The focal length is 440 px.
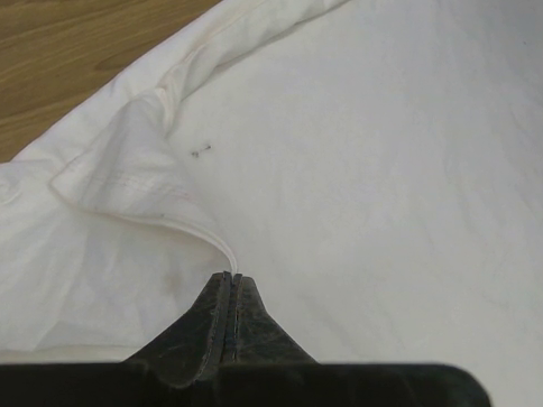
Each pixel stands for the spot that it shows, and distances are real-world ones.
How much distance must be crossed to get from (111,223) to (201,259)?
6.0cm

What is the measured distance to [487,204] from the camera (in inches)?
13.78

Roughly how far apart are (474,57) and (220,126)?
9.18 inches

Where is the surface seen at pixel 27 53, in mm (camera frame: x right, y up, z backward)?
(-169, 104, -301)

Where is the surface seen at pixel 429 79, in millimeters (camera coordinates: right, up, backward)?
(129, 102, -373)

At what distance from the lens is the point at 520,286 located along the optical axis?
1.100ft

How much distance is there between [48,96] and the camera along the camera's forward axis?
0.969 feet

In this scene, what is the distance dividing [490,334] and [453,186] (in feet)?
0.37

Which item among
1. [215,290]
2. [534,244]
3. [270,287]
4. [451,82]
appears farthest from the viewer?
[451,82]

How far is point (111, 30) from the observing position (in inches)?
12.63

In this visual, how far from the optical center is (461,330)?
1.027 ft

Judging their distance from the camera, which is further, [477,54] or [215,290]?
[477,54]

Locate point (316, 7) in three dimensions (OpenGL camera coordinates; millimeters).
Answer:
(35, 154, -357)

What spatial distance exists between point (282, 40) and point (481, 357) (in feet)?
0.91

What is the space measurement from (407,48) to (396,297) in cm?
20.7

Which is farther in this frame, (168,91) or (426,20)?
(426,20)

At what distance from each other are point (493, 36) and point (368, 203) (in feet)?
0.68

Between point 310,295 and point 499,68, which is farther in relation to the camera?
point 499,68

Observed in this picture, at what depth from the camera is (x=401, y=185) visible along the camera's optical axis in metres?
0.34

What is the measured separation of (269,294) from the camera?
0.946 ft

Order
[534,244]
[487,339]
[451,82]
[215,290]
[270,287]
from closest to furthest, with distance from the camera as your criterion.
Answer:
1. [215,290]
2. [270,287]
3. [487,339]
4. [534,244]
5. [451,82]

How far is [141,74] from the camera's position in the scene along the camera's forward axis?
0.955 feet

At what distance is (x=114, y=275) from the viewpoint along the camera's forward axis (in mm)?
263
